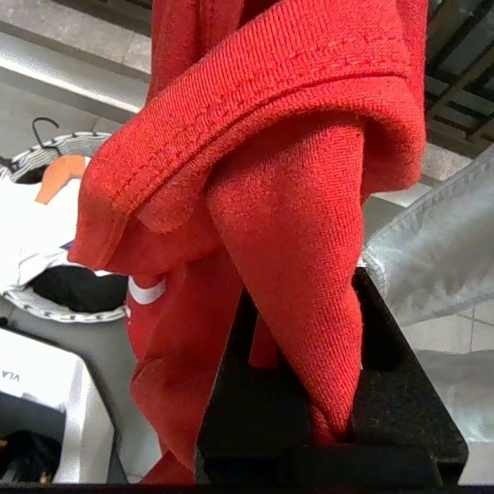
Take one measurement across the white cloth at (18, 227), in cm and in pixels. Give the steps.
Real size ≈ 18.3 cm
Opposite edges: (13, 288), (22, 184)
Size in the image = sqrt((22 - 13)^2 + (288 - 184)^2) = 104 px
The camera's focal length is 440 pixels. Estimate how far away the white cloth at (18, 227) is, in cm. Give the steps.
Depth = focal length * real size / size in the image = 440 * 18.3 / 104 = 77.4 cm
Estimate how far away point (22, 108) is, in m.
1.036
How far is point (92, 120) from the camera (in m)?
1.072
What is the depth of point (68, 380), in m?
0.765
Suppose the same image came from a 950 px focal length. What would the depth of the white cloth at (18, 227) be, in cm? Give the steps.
Depth = focal length * real size / size in the image = 950 * 18.3 / 104 = 167.2 cm
